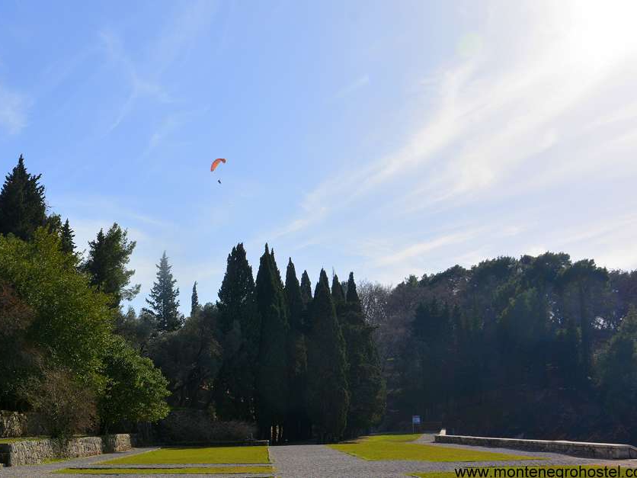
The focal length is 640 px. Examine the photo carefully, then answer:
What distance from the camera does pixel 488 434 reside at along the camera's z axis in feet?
217

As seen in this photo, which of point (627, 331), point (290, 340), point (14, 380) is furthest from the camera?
point (627, 331)

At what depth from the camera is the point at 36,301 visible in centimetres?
2933

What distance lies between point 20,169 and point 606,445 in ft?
133

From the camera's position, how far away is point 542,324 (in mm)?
69601

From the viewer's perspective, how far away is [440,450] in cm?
2648

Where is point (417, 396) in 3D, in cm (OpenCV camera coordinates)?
(1049, 1667, 6793)

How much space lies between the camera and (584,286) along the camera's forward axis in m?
77.7

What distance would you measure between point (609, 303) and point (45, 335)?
2650 inches

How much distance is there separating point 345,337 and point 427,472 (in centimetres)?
3429

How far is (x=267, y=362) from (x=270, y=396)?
7.61 feet

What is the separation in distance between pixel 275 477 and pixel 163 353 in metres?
33.0

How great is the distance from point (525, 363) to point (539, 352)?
73.2 inches

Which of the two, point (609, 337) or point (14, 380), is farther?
point (609, 337)

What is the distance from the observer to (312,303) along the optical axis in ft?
162

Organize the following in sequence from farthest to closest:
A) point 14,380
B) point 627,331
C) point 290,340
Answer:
point 627,331 > point 290,340 > point 14,380

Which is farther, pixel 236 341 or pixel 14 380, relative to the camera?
pixel 236 341

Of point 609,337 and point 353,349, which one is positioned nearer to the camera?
point 353,349

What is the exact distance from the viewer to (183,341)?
154ft

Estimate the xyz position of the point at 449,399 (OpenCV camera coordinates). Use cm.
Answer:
(1410, 1719, 6912)

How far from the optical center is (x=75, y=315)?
2991cm

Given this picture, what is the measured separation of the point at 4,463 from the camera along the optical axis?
19.5 metres

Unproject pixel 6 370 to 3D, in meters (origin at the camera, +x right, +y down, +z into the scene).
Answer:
(-13.18, 5.53, 26.86)
